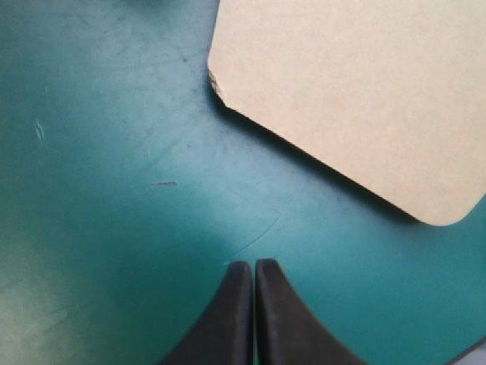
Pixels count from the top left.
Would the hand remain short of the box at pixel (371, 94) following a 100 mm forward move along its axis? Nope
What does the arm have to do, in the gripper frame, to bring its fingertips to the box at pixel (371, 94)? Right 0.053 m, up 0.043 m and forward 0.084 m
